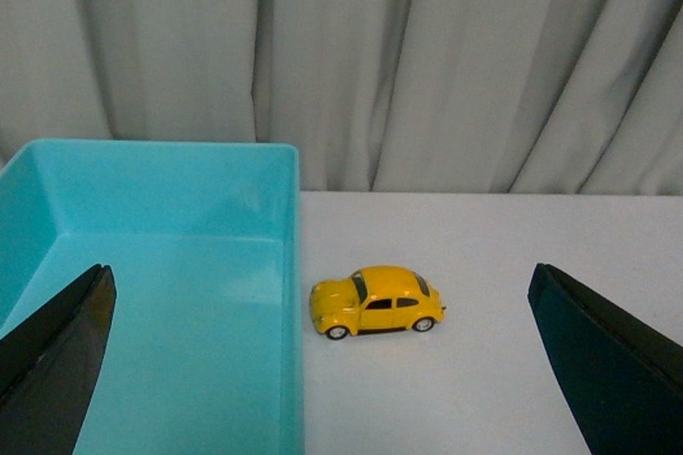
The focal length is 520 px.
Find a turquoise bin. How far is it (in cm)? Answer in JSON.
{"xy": [177, 369], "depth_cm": 37.6}
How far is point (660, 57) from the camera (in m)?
0.467
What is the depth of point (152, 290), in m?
0.442
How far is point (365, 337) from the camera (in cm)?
40.6
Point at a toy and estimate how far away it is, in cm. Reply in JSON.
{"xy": [384, 298], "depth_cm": 38.7}
